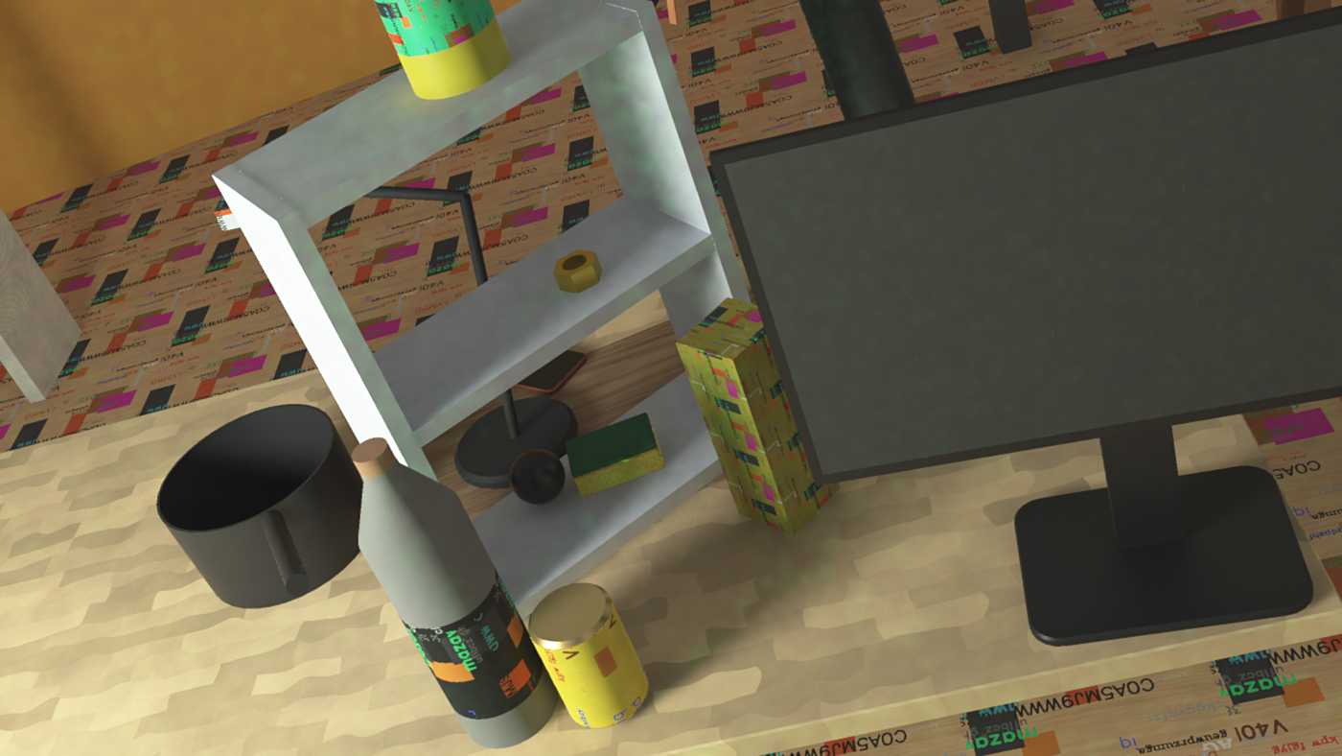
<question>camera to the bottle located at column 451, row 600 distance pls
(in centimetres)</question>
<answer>118 cm</answer>
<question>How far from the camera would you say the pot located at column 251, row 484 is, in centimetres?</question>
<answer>167 cm</answer>
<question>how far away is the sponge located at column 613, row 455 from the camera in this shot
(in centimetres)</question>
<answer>148 cm</answer>
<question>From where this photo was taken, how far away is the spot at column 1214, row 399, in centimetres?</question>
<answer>112 cm</answer>
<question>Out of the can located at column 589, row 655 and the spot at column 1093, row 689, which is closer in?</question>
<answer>the can located at column 589, row 655</answer>
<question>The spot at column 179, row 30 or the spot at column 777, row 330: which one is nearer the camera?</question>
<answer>the spot at column 777, row 330</answer>
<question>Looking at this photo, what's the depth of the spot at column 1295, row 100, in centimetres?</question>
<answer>97 cm</answer>
